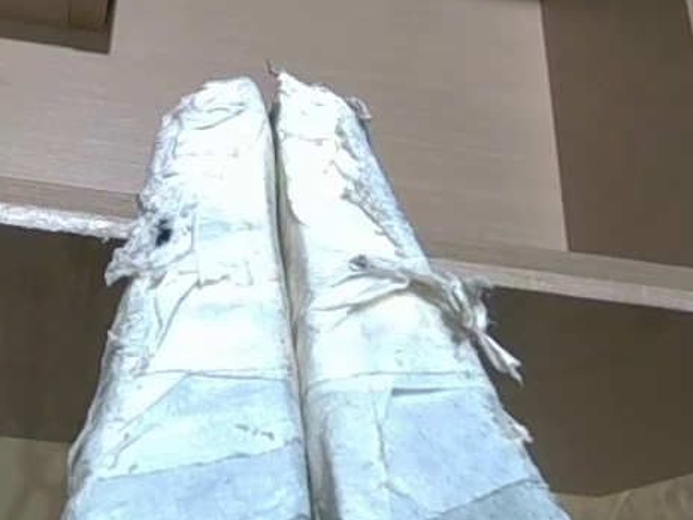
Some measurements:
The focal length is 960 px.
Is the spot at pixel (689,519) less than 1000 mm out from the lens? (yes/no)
Yes
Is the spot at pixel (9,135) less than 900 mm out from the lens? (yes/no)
Yes
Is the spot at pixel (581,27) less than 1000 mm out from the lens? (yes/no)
Yes
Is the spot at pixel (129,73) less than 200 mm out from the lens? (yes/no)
No
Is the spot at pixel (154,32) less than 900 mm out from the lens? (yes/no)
Yes
